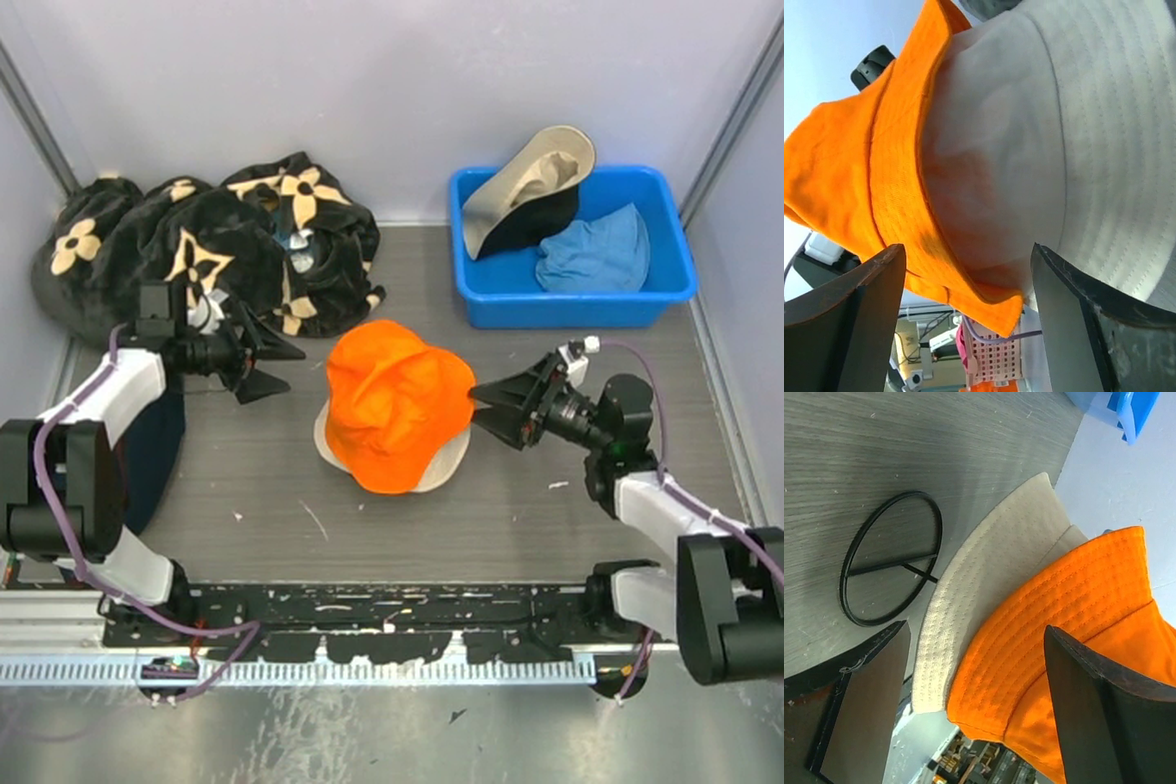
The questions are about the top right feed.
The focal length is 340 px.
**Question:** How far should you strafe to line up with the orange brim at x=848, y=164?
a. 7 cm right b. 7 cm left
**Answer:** b

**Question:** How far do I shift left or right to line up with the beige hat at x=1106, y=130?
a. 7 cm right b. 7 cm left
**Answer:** a

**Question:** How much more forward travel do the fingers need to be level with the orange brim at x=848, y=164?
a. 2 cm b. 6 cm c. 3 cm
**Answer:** b

